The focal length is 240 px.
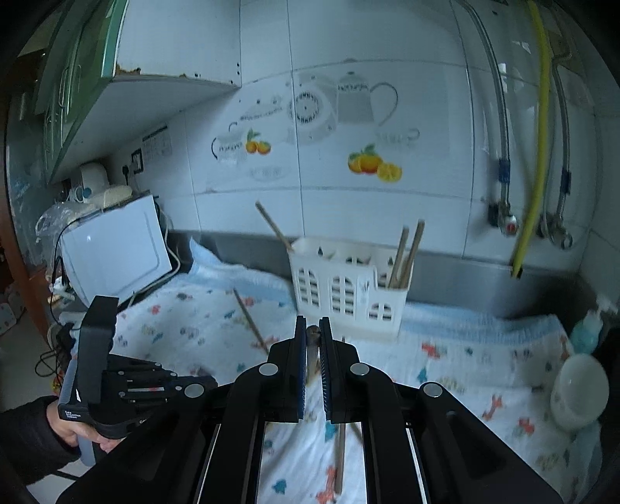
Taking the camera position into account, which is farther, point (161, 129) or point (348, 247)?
point (161, 129)

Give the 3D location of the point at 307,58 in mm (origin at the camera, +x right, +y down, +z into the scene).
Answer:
(-3, -392, 330)

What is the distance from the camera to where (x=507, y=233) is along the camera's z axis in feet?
0.90

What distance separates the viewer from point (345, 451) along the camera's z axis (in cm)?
21.3

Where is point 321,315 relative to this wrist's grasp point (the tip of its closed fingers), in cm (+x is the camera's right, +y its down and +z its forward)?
(2.0, 5.3, 27.7)

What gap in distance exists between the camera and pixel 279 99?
15.41 inches

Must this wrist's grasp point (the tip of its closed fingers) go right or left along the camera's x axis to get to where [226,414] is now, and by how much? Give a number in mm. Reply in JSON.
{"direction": "left", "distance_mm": 25}

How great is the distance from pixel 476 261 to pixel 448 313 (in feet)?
0.38

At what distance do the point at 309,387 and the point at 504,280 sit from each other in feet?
1.31

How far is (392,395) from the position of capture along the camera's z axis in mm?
64

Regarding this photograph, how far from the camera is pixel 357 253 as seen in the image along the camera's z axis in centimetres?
38.9

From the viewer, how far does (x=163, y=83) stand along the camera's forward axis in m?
0.26

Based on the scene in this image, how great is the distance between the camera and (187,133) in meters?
0.51

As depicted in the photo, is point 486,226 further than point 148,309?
No

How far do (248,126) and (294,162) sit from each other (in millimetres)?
138

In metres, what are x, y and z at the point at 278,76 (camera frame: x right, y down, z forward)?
(-0.061, -0.374, 0.368)

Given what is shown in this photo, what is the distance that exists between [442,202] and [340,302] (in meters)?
0.25

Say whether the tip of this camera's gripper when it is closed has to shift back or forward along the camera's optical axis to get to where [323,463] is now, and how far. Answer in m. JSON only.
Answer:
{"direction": "forward", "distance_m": 0.072}

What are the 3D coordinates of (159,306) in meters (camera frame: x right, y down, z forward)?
(-0.366, 0.105, 0.497)

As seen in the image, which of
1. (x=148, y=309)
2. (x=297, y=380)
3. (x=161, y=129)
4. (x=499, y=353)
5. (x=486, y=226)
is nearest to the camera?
(x=297, y=380)

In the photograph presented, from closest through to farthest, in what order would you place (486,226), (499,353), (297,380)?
(297,380) < (499,353) < (486,226)

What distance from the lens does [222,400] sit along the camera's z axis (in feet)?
0.23

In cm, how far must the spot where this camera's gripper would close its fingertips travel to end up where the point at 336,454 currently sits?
20.4

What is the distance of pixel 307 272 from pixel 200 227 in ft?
1.39

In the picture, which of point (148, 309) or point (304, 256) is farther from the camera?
point (148, 309)

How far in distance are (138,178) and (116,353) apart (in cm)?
63.4

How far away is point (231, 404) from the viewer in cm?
6.1
